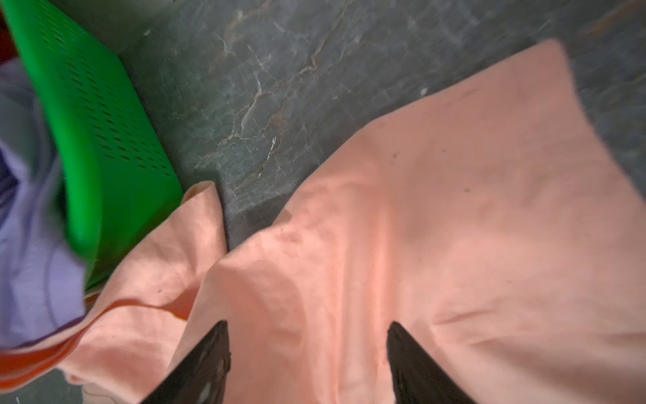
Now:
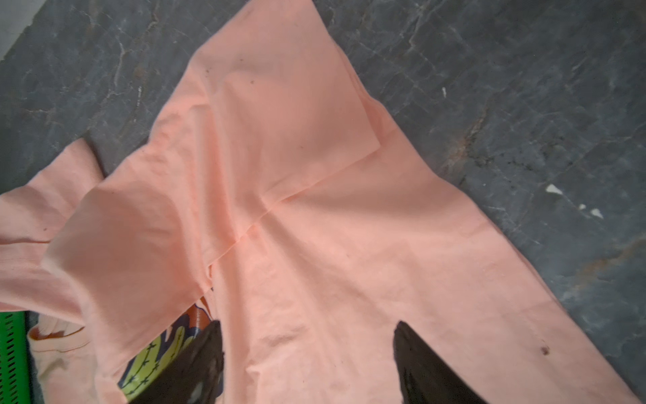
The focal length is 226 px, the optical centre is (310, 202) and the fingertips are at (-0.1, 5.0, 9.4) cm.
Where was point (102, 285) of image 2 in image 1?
out of view
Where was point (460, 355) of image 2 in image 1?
out of view
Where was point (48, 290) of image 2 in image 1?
[148, 375]
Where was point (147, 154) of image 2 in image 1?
[283, 232]
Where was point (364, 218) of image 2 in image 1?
out of view
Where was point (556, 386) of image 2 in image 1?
out of view
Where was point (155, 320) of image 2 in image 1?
out of view
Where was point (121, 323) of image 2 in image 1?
out of view
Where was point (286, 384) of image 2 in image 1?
out of view
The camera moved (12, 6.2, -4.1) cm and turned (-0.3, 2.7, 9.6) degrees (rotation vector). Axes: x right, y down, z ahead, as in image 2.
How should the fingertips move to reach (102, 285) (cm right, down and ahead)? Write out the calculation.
In image 1: out of view, so can't triangulate
Depth ≈ 15.5 cm
Right of the camera ≈ -14.2 cm
Down from the camera ≈ 5.4 cm
From the fingertips = (right, down, depth) - fingertips = (-14.2, 5.4, 15.5) - (-0.1, 5.0, 9.4) = (-14.1, 0.4, 6.1) cm
Between the fingers? no
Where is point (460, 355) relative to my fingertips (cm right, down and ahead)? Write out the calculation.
In image 1: out of view, so can't triangulate
Depth ≈ 15.5 cm
Right of the camera ≈ 10.4 cm
Down from the camera ≈ 9.9 cm
From the fingertips = (right, down, depth) - fingertips = (10.4, 9.9, 15.5) - (-0.1, 5.0, 9.4) = (10.5, 4.9, 6.1) cm
Between the fingers? no
